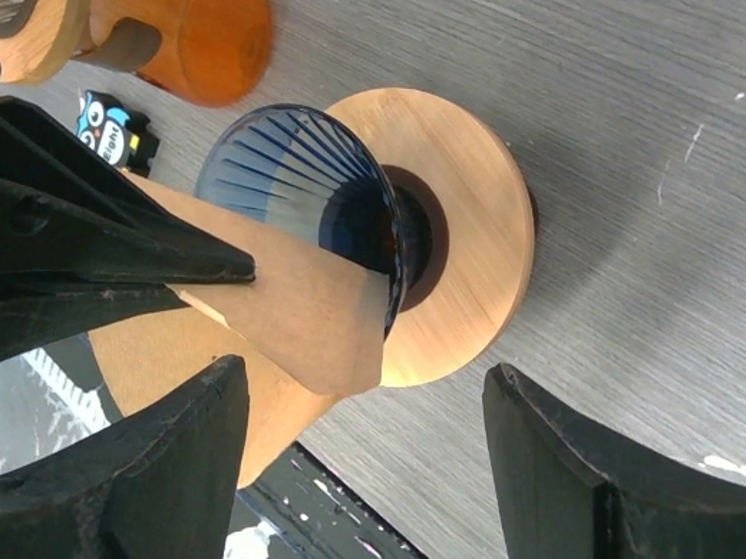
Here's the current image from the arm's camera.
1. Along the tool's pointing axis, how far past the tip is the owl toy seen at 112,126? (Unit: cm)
Looks like 29.4 cm.
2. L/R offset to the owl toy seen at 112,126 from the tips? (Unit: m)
Estimate: 0.184 m to the left.
